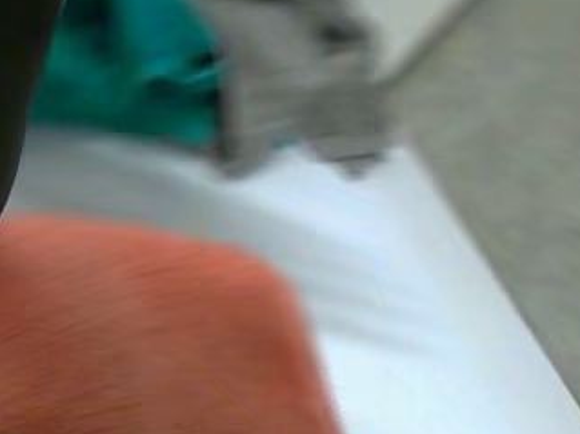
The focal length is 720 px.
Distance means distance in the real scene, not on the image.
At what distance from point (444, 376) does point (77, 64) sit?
1.016 ft

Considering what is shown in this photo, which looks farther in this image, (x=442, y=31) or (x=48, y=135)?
(x=442, y=31)

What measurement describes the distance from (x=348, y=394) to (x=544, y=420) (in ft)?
0.848

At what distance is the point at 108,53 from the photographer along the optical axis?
0.408 metres

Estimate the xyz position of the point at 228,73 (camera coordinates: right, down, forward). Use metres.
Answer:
(-0.037, -0.087, 0.442)

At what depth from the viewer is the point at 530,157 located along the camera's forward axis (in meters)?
0.778

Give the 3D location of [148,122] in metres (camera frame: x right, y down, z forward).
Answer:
(-0.082, -0.056, 0.432)

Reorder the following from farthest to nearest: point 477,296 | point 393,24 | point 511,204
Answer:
point 393,24
point 511,204
point 477,296

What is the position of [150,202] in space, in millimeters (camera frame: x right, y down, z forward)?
(-76, -8, 404)

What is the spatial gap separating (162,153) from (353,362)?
17.3cm

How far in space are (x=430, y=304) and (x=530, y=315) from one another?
0.202 meters

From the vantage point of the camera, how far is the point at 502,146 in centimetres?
80.9

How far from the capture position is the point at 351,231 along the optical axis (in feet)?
1.865

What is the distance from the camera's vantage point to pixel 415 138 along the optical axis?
0.911m

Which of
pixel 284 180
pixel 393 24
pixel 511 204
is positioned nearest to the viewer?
pixel 284 180

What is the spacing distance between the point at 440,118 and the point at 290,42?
42.2 centimetres

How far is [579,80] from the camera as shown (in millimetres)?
760

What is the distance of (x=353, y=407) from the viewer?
15.32 inches

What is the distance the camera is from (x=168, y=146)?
0.457m

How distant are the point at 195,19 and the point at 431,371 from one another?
277 millimetres

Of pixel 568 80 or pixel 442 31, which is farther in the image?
pixel 442 31

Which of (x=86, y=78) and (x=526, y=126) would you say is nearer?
(x=86, y=78)

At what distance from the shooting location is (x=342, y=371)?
1.336ft
